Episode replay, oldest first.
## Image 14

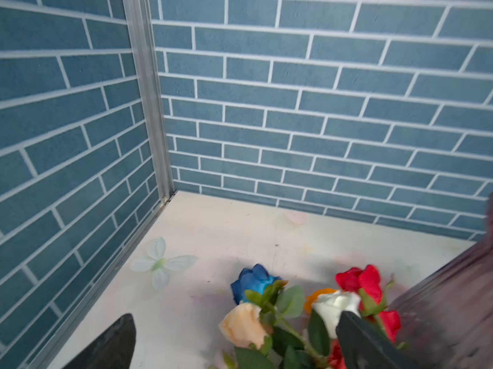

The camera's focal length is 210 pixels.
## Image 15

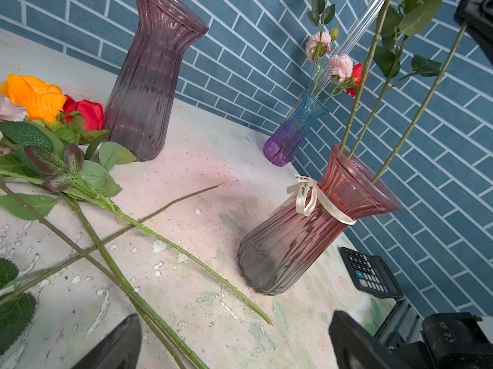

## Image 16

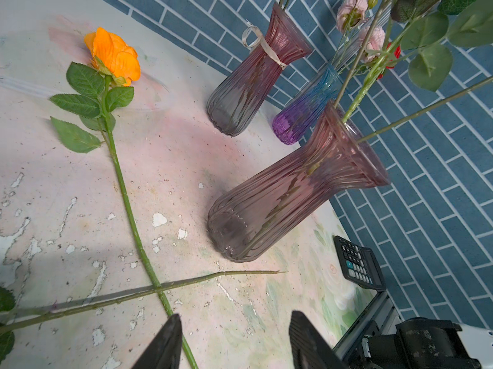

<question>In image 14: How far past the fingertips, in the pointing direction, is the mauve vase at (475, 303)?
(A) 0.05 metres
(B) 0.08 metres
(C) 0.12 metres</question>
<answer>B</answer>
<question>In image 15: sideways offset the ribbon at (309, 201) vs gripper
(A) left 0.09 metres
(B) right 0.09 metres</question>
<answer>B</answer>
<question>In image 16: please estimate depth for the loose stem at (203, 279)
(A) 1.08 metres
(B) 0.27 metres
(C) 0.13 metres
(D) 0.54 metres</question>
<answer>B</answer>
